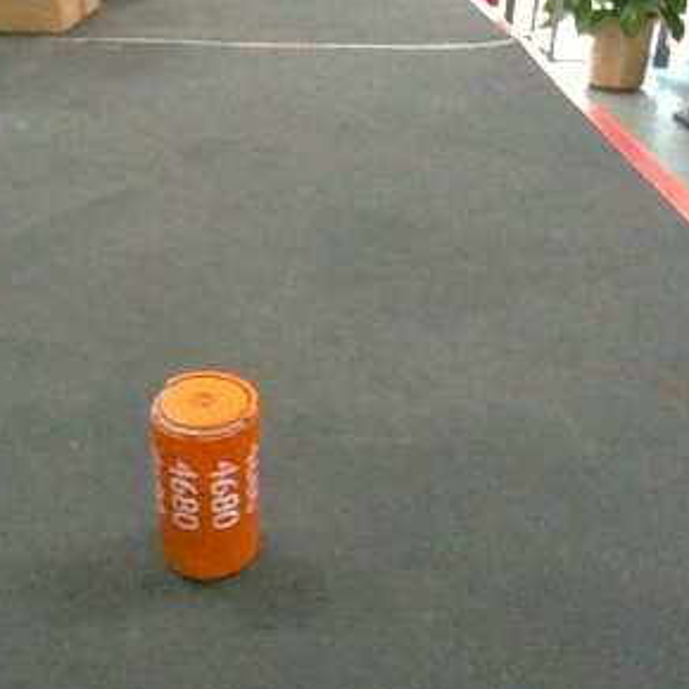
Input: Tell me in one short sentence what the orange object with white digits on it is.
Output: It is an orange cylinder that looks like a battery cell or a small canister.
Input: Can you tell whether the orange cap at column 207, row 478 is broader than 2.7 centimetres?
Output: yes
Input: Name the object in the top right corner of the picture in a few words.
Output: A potted green plant
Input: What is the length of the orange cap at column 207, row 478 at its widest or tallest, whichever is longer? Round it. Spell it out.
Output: nine centimetres
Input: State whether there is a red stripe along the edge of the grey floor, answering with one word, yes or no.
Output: Yes
